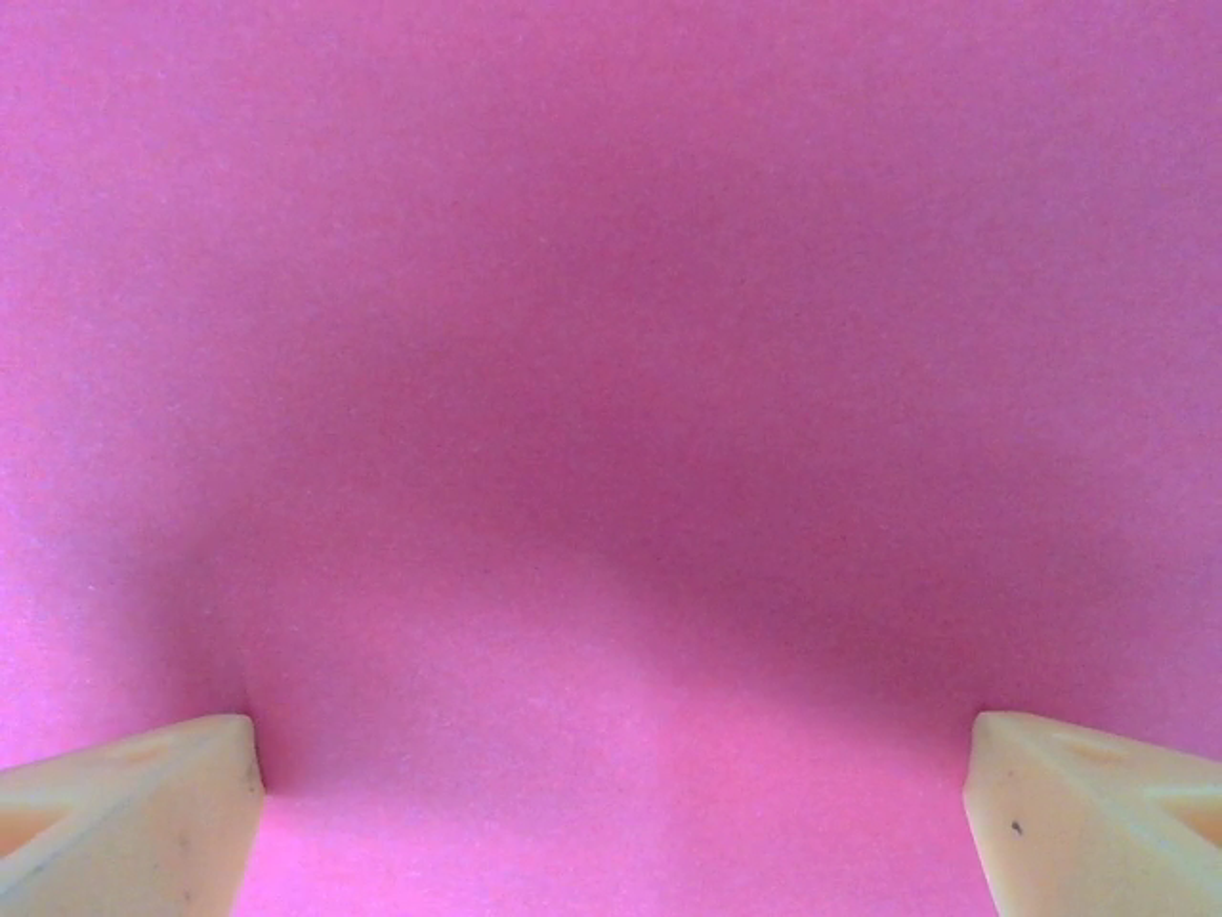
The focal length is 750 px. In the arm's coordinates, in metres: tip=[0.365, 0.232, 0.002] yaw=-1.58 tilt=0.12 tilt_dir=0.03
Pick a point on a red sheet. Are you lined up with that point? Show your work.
Red sheet: pixel (608, 415)
Going straight down, the gripper lands at: (616, 750)
Offset right in the picture ≈ 0.000 m
Offset up in the picture ≈ 0.044 m
Picture right, in the arm's axes = (cos(yaw), sin(yaw)) = (cos(-1.58), sin(-1.58)) = (-0.009, -1.000)
Picture up, in the arm's axes = (-sin(yaw), cos(yaw)) = (1.000, -0.009)
Move = offset right · picture right + offset up · picture up = 0.000 · (-0.009, -1.000) + 0.044 · (1.000, -0.009) = (0.044, 0.000) m
Target = tip + move = (0.365, 0.232) + (0.044, 0.000) = (0.409, 0.232) m
Length of the move = √(0.044² + 0.000²) = 0.044 m
Lined up (within 0.02 m)? 0.044 ≥ 0.02, so no
